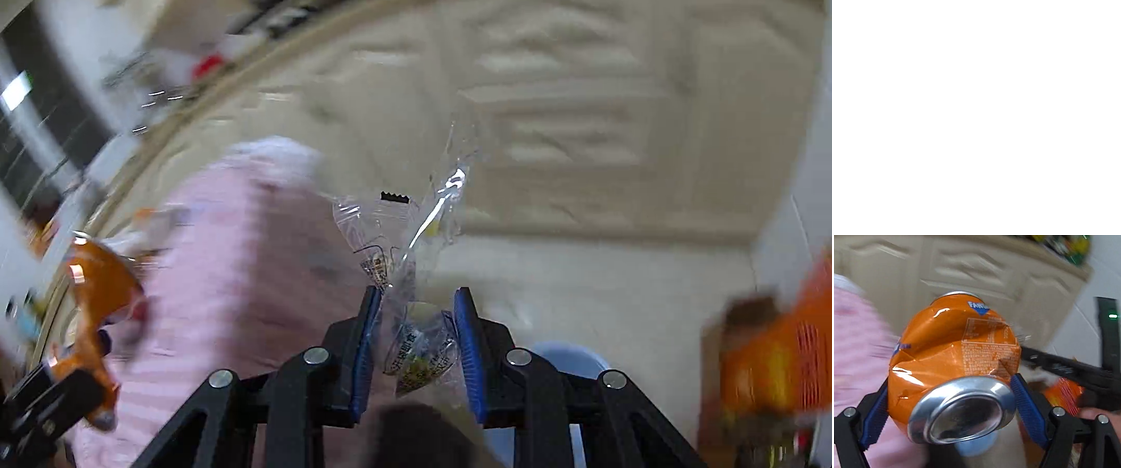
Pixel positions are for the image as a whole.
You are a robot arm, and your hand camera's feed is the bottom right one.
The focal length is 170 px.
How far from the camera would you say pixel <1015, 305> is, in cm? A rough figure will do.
83 centimeters.
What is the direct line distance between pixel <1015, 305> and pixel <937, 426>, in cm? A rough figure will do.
Best guess: 82 centimeters.
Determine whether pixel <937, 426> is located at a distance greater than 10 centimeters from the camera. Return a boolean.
false
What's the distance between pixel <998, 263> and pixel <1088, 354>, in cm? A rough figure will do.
Just about 63 centimeters.
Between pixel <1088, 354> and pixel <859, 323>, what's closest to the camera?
Closer: pixel <859, 323>
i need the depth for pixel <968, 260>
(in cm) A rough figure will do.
It's about 62 centimeters away.
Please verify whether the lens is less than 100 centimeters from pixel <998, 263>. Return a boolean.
true
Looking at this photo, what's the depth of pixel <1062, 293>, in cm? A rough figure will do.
Roughly 79 centimeters.
